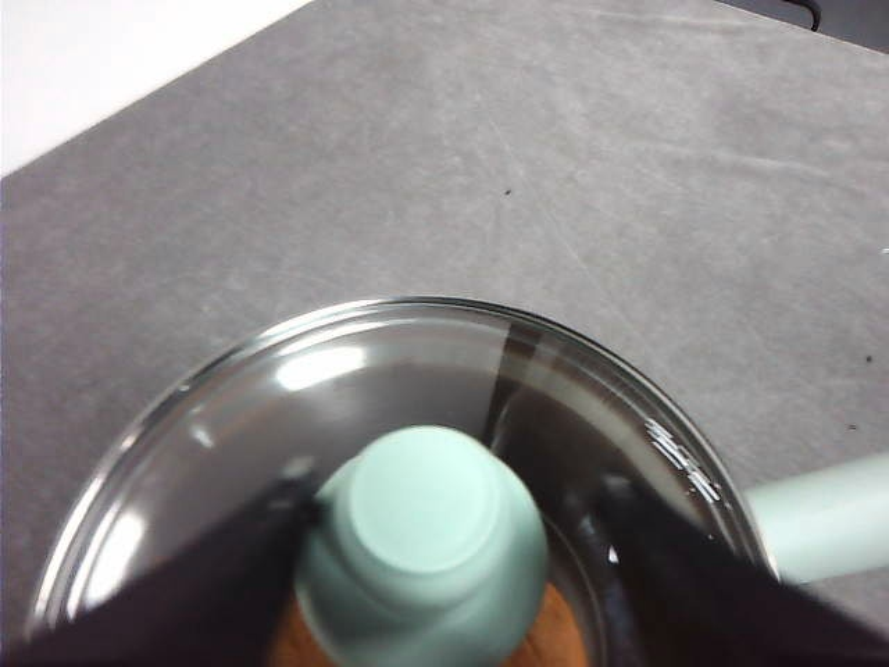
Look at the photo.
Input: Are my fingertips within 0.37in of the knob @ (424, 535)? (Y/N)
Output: N
